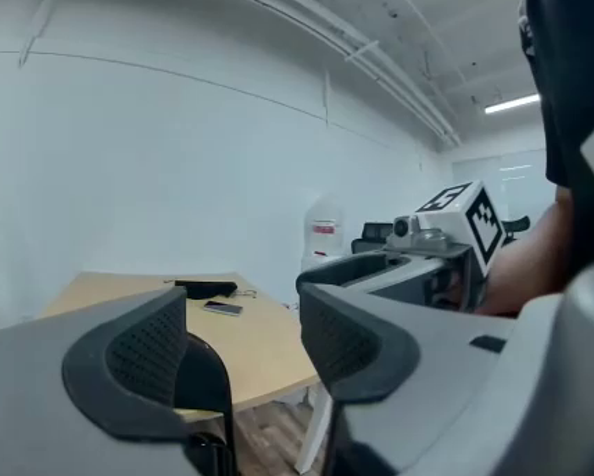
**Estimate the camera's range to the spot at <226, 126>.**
roughly 4.5 feet

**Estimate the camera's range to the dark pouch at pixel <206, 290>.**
roughly 3.4 feet

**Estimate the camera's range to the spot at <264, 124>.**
roughly 5.1 feet

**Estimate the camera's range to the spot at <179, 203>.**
roughly 4.0 feet

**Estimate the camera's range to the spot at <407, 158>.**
roughly 10.9 feet

